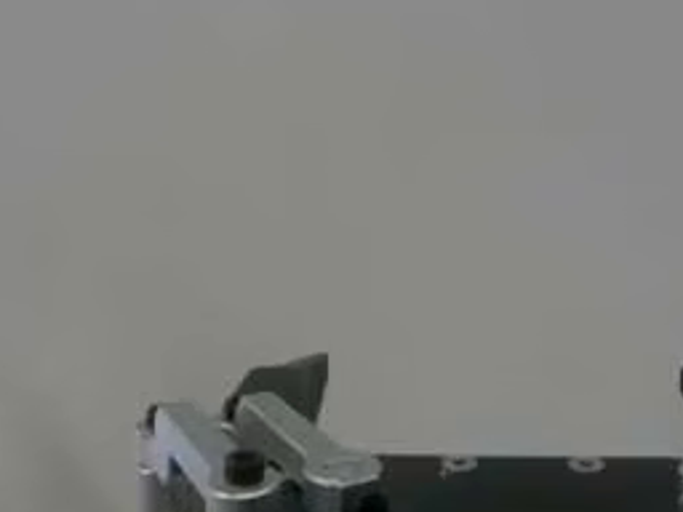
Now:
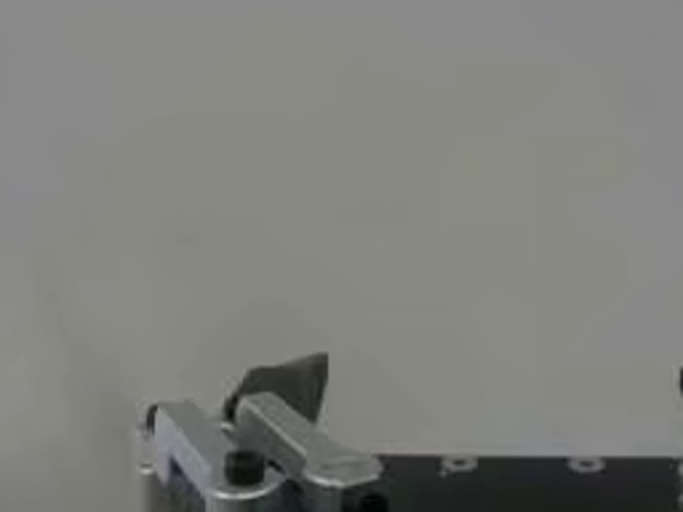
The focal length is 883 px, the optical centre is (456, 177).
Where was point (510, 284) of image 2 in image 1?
[454, 312]
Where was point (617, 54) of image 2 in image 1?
[550, 77]
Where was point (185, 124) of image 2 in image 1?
[114, 164]
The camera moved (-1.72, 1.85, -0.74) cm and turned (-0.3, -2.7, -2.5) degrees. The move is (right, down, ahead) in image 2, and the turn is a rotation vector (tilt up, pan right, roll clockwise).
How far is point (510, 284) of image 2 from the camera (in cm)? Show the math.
Same point in image 1: (454, 312)
Lens distortion: small
Corrected for the turn = (454, 312) rotated by (0.3, 2.7, 2.5) degrees = (490, 308)
Shift in y = 308 - 284 = 24 px
Pixels from centre = 308 - 177 = 131 px
Depth = (focal length * move down - pixels from centre * move ahead) / shift = (883 * 1.85 - 131 * (-0.74)) / 24 = (1633.55 - (-96.94)) / 24 = 1730.49 / 24 = 72.1 cm
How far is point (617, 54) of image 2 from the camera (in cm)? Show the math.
Same point in image 1: (550, 77)
Lens distortion: small
Corrected for the turn = (550, 77) rotated by (0.3, 2.7, 2.5) degrees = (597, 77)
Shift in y = 77 - 54 = 23 px
Pixels from centre = 77 - 177 = -100 px
Depth = (focal length * move down - pixels from centre * move ahead) / shift = (883 * 1.85 - (-100) * (-0.74)) / 23 = (1633.55 - 74) / 23 = 1559.55 / 23 = 67.8 cm
